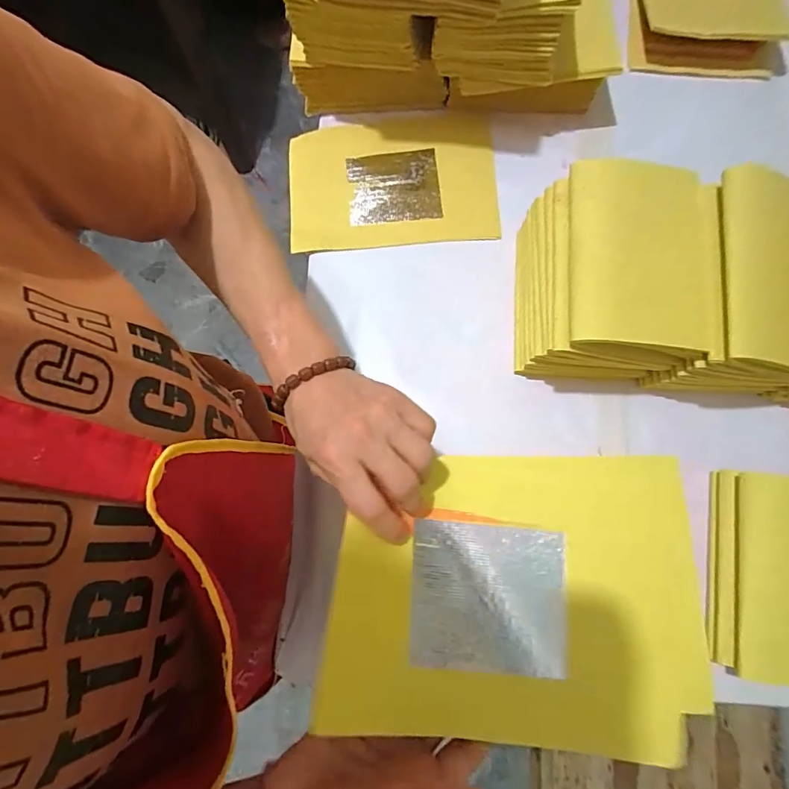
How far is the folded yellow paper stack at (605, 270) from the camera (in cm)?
40.7
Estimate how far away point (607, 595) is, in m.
0.276
